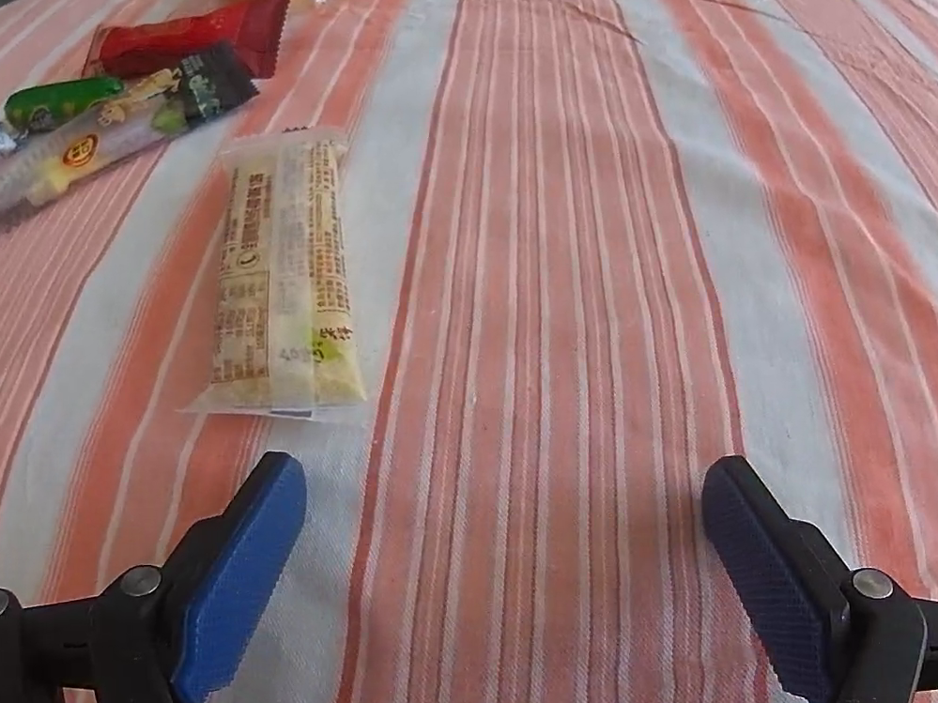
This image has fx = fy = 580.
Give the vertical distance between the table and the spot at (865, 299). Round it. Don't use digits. Zero centimetres.
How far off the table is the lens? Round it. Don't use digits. Twelve centimetres.
